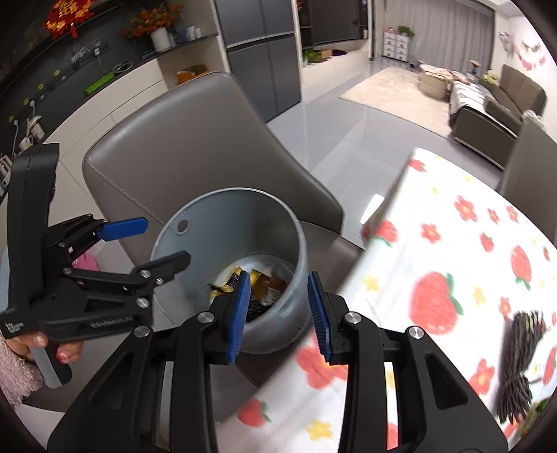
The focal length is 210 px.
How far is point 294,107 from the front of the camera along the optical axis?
6.698 feet

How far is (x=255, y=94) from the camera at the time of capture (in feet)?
5.069

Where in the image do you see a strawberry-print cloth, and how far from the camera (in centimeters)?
(452, 251), 21.7 centimeters

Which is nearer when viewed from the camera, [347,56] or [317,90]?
[317,90]

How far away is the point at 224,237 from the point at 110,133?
0.319 metres

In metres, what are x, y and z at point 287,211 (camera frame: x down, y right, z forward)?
(-0.017, 0.012, 0.290)

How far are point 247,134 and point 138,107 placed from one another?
3.926ft

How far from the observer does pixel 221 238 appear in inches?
16.73

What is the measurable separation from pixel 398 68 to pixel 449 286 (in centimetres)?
493.8

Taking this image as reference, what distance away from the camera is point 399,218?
25.8cm

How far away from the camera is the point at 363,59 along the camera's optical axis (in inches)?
122.57

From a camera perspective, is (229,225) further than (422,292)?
Yes

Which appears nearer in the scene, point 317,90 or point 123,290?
point 123,290

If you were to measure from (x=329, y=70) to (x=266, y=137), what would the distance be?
2.993m

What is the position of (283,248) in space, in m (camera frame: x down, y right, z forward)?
(0.052, 0.010, 0.458)

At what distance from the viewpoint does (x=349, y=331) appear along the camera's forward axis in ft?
0.231

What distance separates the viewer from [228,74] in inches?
15.06

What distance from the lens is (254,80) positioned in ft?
4.747
